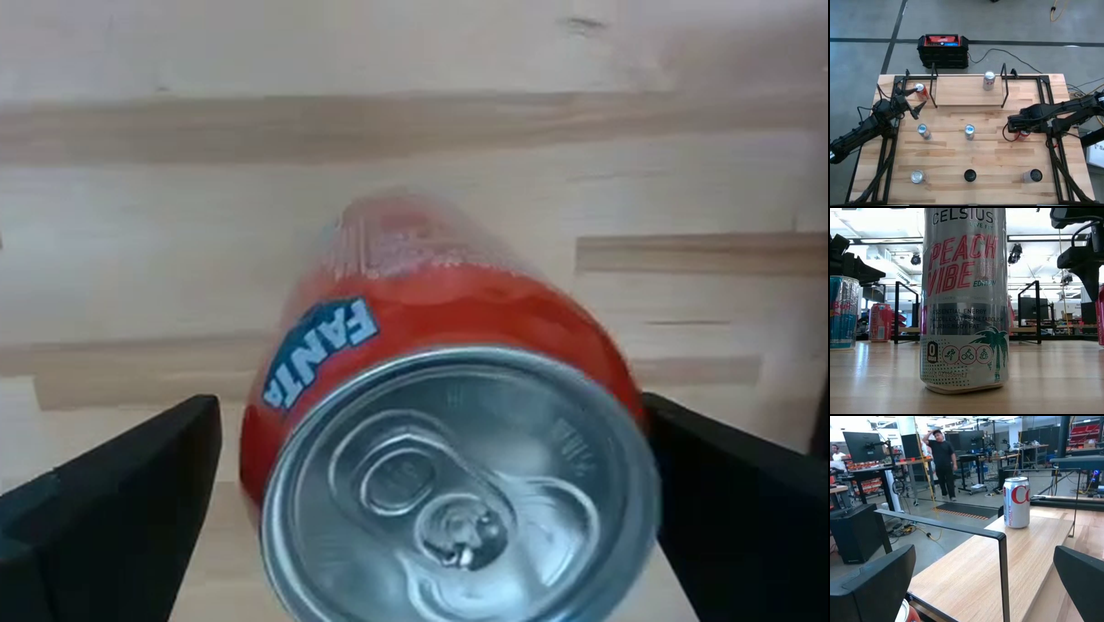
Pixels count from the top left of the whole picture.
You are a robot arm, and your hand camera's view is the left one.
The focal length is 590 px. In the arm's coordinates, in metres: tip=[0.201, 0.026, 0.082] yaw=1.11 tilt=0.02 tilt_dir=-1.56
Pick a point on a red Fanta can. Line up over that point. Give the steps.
Red Fanta can: at (447, 483)
Going straight down, the gripper lands at: (433, 425)
Error right in the picture ≈ 0.000 m
Error up in the picture ≈ 0.006 m (measured in the arm's xy plane; from this camera angle, the point appears below the landing spot)
Picture right, in the arm's axes = (cos(yaw), sin(yaw)) = (cos(1.11), sin(1.11)) = (0.445, 0.896)
Picture up, in the arm's axes = (-sin(yaw), cos(yaw)) = (-0.896, 0.445)
Move = error right × picture right + error up × picture up = 0.000 × (0.445, 0.896) + 0.006 × (-0.896, 0.445) = (-0.005, 0.003) m
Goal = tip + move = (0.201, 0.026) + (-0.005, 0.003) = (0.196, 0.029) m
Distance to move = √((-0.005)² + 0.003²) = 0.006 m
Lined up before the move (within 0.02 m)? 0.006 < 0.02, so yes
